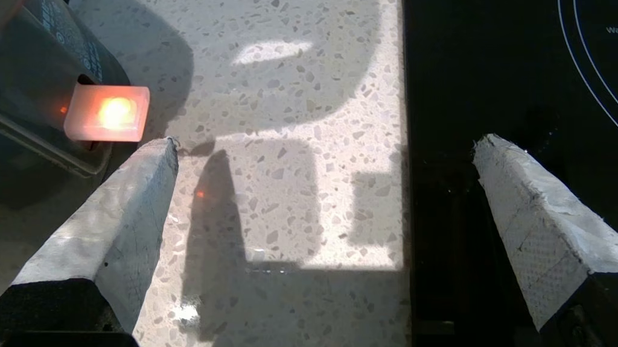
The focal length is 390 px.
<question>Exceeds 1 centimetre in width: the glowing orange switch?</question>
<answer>yes</answer>
